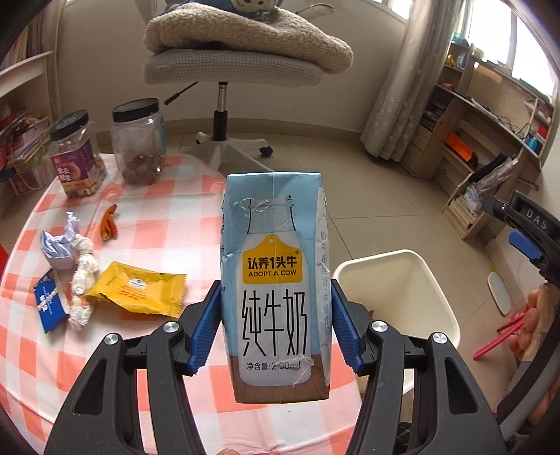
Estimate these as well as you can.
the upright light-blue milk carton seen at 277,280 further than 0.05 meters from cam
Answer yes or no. yes
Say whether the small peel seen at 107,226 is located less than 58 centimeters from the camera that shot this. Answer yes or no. yes
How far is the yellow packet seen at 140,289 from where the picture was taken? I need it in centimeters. Its depth is about 22.7 centimeters.
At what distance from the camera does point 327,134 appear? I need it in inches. Maybe 52.2 inches.
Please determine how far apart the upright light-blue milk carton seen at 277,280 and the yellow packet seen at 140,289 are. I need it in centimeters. Around 22.1 centimeters, point to point.
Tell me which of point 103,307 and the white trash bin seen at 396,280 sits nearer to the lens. Point 103,307 is closest.
